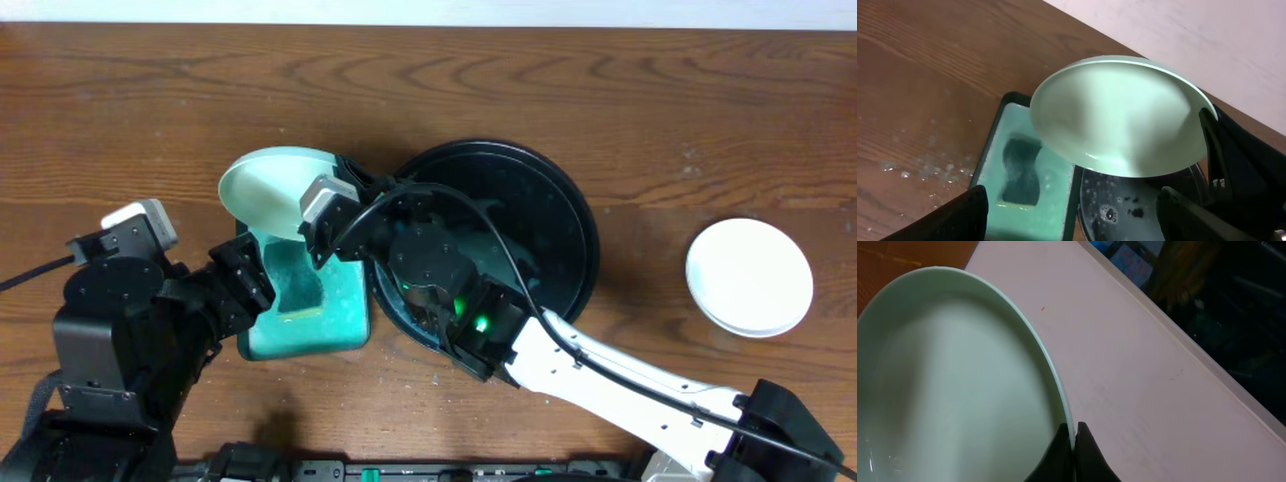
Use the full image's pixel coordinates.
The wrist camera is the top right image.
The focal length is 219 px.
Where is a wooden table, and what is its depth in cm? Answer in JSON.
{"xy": [917, 167], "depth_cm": 35.8}
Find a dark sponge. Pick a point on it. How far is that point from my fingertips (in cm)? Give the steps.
Where the fingertips would meet: at (1071, 197), depth ≈ 9.5 cm
Dark sponge: at (1022, 171), depth ≈ 41.2 cm
Ahead = object depth − fingertip depth = 41.2 − 9.5 = 31.7 cm
Right of the fingertips ≈ -9.6 cm
Down from the fingertips ≈ 6.1 cm
Distance = √(ahead² + right² + down²) = √(31.7² + (-9.6)² + 6.1²) = 33.7 cm
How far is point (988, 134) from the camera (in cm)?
41.8
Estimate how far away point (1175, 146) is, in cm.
23.7
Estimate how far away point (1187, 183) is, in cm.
54.2
